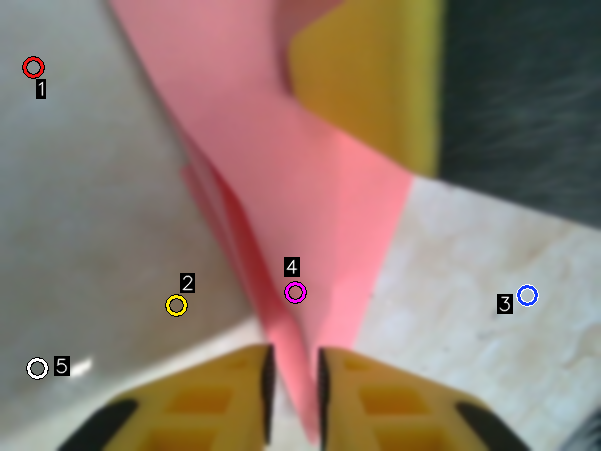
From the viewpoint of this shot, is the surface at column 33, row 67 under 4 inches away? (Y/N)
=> Y.
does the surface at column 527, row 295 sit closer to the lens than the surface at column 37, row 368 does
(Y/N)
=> N.
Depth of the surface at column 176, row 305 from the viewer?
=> 3.7 inches.
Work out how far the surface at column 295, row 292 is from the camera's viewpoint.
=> 4.3 inches.
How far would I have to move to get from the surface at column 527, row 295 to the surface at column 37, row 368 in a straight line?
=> 7.3 inches.
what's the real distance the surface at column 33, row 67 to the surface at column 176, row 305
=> 2.4 inches.
